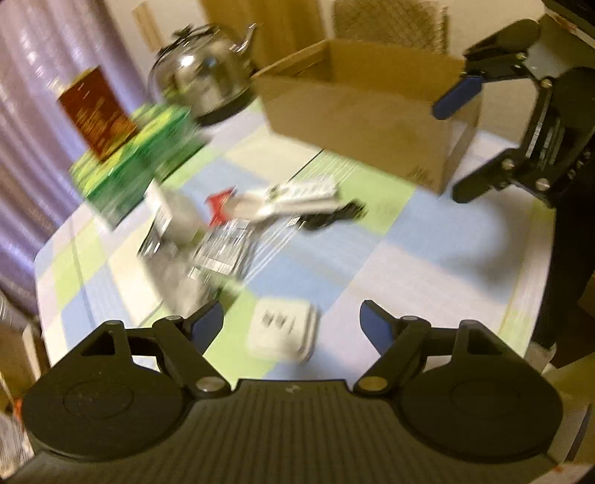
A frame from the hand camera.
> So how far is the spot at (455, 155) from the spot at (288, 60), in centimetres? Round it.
33 cm.
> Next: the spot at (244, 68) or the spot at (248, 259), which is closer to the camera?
The spot at (248, 259).
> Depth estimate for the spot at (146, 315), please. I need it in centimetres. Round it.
29 cm.
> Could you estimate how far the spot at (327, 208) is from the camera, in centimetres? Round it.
32 cm.
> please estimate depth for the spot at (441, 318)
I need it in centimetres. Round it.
23 cm.
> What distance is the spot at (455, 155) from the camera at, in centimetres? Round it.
30 cm.
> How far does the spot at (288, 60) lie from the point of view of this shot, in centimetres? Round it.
41 cm.
